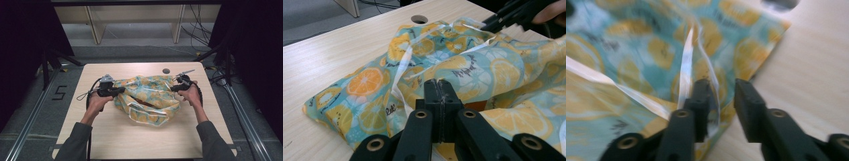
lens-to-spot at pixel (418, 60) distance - 24.2 centimetres
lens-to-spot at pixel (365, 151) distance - 5.3 centimetres
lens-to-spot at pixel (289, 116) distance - 20.5 centimetres
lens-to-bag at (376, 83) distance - 19.8 centimetres
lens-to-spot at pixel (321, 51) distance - 29.1 centimetres
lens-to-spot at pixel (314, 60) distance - 27.5 centimetres
